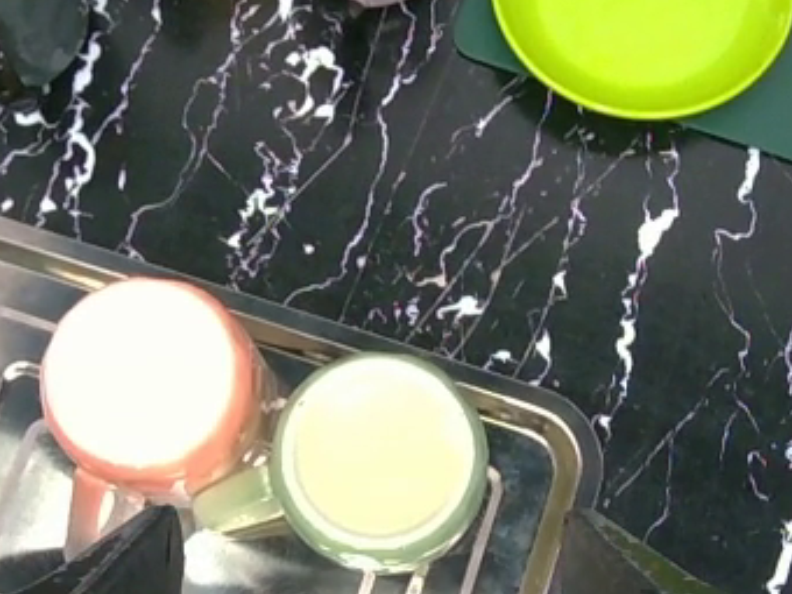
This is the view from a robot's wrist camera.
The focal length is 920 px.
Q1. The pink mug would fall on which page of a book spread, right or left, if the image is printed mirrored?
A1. right

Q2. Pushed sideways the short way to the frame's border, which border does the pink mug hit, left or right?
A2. left

